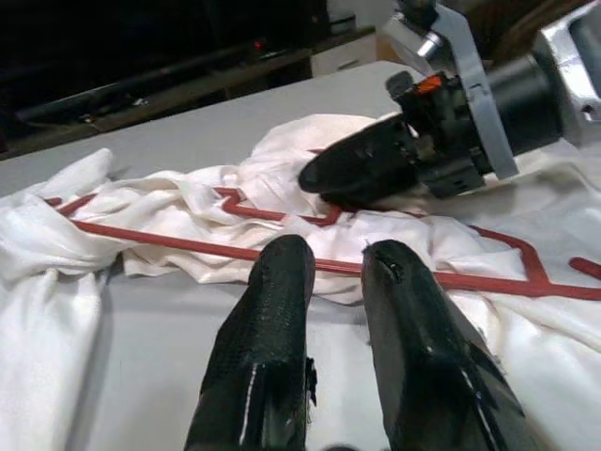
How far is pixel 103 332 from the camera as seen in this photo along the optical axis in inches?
9.13

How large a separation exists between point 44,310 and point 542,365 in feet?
0.84

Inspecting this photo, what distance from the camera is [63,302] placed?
0.23m

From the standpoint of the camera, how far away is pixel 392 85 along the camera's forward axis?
220 millimetres

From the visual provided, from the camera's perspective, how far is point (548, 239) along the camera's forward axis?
204 mm

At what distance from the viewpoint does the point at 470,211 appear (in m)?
0.23

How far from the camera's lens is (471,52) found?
0.669ft

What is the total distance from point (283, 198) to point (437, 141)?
0.11 metres

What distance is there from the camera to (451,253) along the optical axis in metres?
0.21

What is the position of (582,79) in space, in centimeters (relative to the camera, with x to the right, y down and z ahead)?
(13.5, -7.1, 18.7)

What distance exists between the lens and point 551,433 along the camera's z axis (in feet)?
0.41

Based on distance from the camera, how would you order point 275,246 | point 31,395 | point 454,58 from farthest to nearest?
point 454,58 > point 31,395 > point 275,246

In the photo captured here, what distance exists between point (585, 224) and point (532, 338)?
0.09m

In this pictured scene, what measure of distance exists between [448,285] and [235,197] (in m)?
0.17

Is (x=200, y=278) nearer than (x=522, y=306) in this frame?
No

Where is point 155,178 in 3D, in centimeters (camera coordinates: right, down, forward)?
(-11.7, -3.6, 30.0)

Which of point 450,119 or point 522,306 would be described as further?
point 450,119

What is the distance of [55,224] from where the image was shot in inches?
10.16

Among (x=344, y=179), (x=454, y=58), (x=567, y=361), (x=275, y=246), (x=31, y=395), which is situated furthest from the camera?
(x=344, y=179)

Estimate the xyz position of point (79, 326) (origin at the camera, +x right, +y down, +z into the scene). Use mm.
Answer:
(-127, 57, 216)

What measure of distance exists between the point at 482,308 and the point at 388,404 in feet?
0.38

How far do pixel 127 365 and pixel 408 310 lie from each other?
185mm
